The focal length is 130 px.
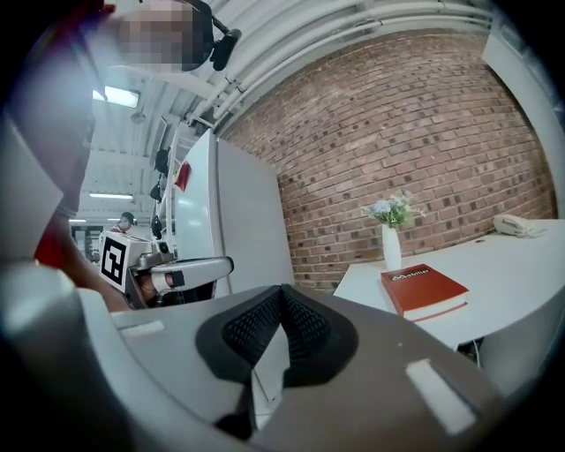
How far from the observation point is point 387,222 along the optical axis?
472 mm

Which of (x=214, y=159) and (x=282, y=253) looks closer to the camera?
(x=214, y=159)

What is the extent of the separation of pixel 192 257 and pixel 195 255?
4.1 centimetres

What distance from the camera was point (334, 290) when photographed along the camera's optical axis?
78.9cm

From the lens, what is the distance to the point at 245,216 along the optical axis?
63.3cm

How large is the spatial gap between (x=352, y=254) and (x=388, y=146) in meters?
0.68

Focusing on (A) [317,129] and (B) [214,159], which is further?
(A) [317,129]

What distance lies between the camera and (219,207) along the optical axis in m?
0.52

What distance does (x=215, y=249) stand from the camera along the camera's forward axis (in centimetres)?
45.6

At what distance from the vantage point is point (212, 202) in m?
0.48

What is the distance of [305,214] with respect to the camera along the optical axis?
3.014 ft

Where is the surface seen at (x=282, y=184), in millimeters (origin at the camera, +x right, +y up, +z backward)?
(5, 302, -1024)

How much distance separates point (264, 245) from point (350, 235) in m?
0.51

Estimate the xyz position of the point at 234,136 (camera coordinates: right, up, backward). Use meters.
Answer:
(-0.599, 1.087, -1.442)

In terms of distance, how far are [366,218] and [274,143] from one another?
3.117 ft

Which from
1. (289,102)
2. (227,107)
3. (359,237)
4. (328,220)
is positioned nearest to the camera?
(359,237)

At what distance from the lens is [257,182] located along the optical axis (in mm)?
763

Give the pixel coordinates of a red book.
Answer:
(423, 290)
